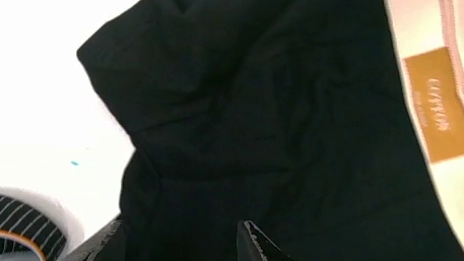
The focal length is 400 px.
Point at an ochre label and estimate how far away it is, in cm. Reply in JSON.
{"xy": [443, 119], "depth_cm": 20.6}
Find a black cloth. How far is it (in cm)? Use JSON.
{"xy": [249, 78], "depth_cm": 20.3}
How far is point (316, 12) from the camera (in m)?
0.20
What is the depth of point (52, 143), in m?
0.21
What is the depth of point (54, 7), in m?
0.21
